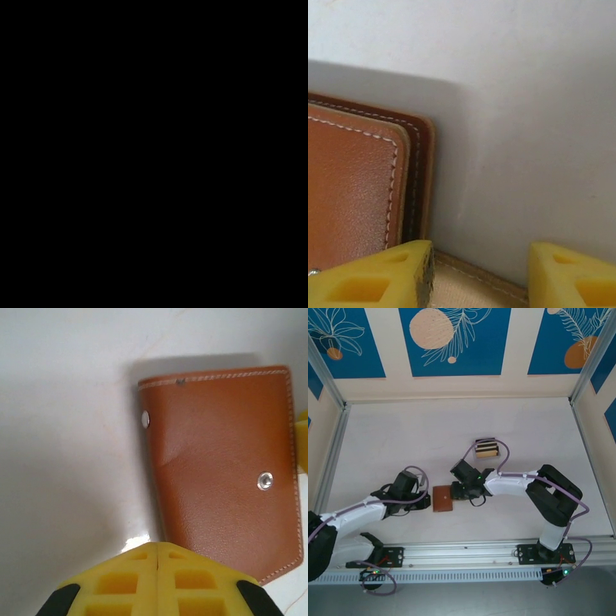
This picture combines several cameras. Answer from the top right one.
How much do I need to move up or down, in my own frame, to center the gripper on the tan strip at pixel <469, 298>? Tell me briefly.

Go 11 millimeters down.

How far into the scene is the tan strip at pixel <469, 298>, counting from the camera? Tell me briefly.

Its depth is about 94 millimeters.

